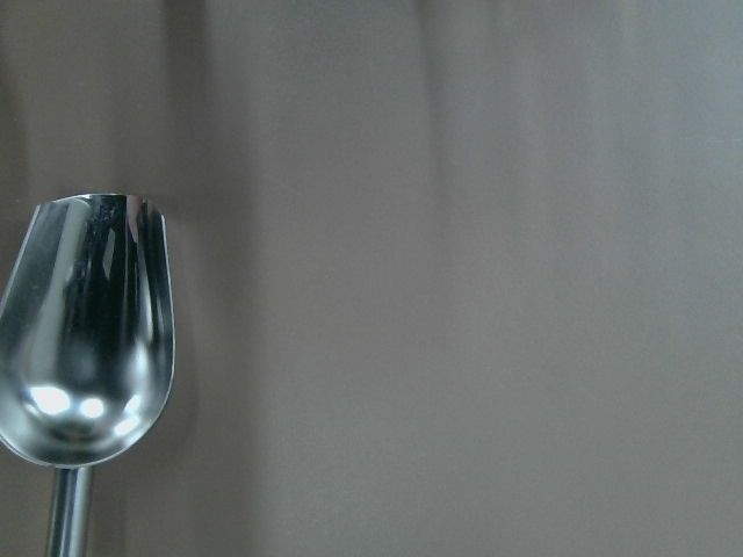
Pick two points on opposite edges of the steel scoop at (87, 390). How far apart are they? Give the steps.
Actual span ≈ 16.9 cm
Edges: (87, 194), (87, 513)
Apparent span = 513 - 194 = 319 px
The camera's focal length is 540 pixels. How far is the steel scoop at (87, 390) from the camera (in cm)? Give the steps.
Depth = focal length · actual span / apparent span = 540 · 16.9 / 319 = 28.6 cm
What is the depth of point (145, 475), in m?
0.316
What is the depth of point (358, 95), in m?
0.316
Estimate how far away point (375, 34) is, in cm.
31.6
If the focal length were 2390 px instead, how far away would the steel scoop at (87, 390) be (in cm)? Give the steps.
Depth = focal length · actual span / apparent span = 2390 · 16.9 / 319 = 126.6 cm
